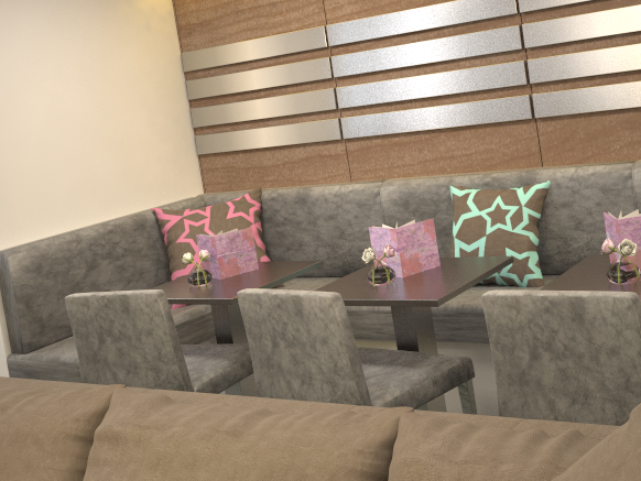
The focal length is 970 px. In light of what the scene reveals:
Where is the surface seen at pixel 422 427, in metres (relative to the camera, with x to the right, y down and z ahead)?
(0.19, 0.34, 1.81)

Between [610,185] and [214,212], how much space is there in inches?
67.2

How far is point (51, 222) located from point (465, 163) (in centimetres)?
172

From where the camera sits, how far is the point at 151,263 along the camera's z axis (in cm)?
427

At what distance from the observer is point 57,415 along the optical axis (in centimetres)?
235

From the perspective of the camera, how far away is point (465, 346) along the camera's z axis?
3.57 m

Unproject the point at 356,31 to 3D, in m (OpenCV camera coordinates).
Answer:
(0.15, -0.88, 4.05)

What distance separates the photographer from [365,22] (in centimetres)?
401

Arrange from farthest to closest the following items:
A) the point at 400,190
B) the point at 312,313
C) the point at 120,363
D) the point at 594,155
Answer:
the point at 400,190 > the point at 594,155 > the point at 120,363 > the point at 312,313

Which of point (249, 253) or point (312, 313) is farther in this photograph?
point (249, 253)

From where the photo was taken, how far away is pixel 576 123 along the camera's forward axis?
3596mm

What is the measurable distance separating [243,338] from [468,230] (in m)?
0.91

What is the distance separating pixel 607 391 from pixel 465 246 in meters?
1.48

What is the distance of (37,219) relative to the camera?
4.02 metres

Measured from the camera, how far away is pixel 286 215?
4.29m

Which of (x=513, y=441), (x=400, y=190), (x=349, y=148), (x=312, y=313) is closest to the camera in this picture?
(x=513, y=441)

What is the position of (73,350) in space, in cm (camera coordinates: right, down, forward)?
(-91, 40, 370)

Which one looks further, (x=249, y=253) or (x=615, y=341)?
(x=249, y=253)

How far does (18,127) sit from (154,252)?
2.59ft

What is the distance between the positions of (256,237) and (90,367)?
3.95ft

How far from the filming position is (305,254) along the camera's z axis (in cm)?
427

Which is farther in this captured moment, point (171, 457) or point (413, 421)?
point (171, 457)

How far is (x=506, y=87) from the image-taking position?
3.73 metres
